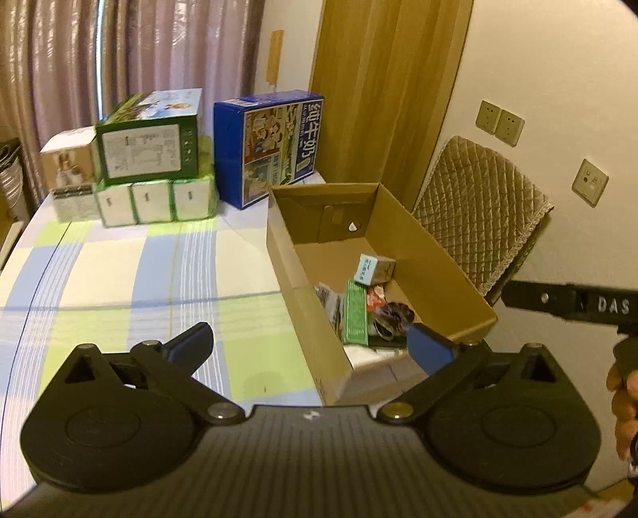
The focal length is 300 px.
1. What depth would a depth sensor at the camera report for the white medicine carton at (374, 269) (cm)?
41.7 cm
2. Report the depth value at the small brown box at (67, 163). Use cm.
43.7 cm
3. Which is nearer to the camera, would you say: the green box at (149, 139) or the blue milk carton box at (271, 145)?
the green box
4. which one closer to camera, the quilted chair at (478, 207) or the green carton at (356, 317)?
the green carton
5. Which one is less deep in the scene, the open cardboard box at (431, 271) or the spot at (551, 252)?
the open cardboard box at (431, 271)
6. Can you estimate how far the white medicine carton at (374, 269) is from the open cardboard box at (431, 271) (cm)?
10.3 cm
